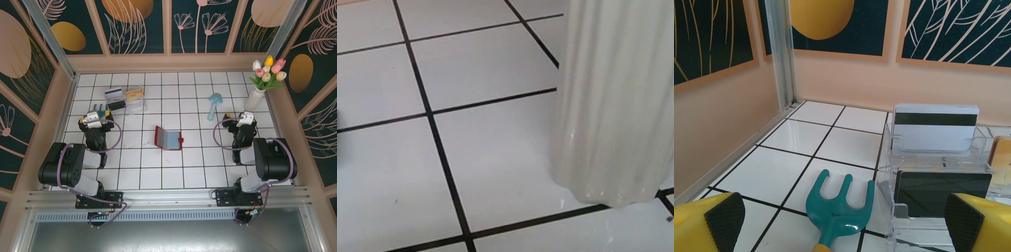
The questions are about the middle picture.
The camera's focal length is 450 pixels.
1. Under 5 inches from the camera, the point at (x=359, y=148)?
Nope.
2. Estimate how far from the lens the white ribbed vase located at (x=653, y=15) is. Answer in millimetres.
I'd estimate 167 millimetres.
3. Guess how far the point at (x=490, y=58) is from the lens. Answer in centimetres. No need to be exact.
Approximately 34 centimetres.
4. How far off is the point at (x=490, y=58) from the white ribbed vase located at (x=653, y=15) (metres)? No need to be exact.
That's roughly 0.19 metres.
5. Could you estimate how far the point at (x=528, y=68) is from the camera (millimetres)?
About 330 millimetres.
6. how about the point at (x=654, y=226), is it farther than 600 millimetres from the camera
Nope.
